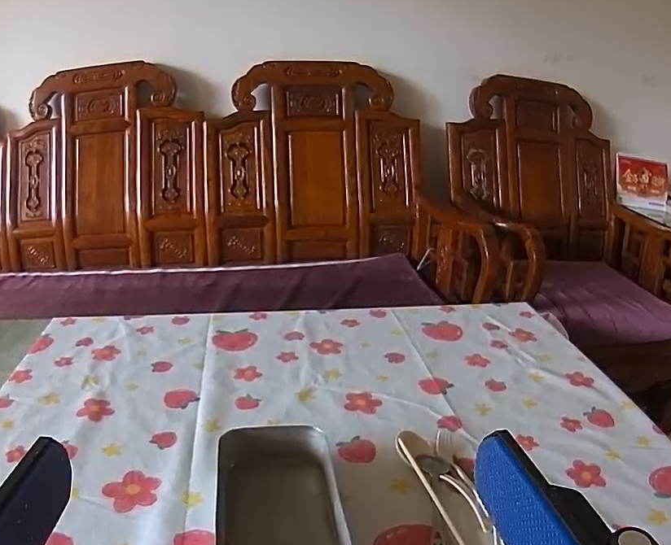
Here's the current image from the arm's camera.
Q1. depth check: the spot at pixel [622, 203] vs the spot at pixel [611, 417], which is farther
A1. spot at pixel [622, 203]

Q2. depth check: the spot at pixel [448, 341] vs the spot at pixel [313, 399], which is farther
A2. spot at pixel [448, 341]

Q3. depth check: the spot at pixel [477, 111] vs the spot at pixel [348, 539], which is farther
A3. spot at pixel [477, 111]

Q4. Tell me the distance from the viewpoint to the spot at pixel [326, 477]. (Unit: inches) Leave out the unit.
A4. 21.0

Q5. Give an estimate of the distance between the spot at pixel [611, 417] and the spot at pixel [448, 341]. (Unit: inches) Leave out the unit.
A5. 13.0

Q6. Checking: how far is the spot at pixel [622, 203] from the spot at pixel [326, 477]? (Unit: inches) Leave out the unit.
A6. 68.8

